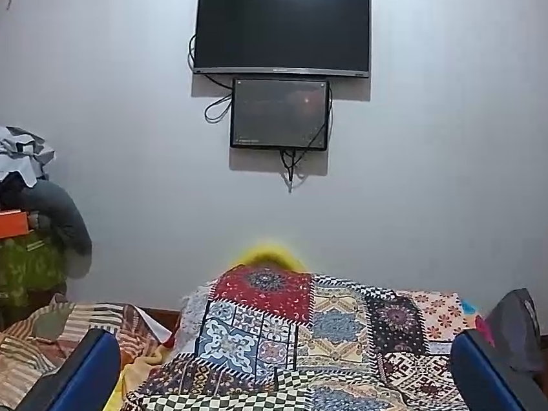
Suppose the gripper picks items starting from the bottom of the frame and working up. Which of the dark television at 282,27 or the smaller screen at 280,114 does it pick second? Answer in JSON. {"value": "the dark television"}
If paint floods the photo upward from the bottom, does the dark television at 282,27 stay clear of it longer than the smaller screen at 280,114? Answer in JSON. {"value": "yes"}
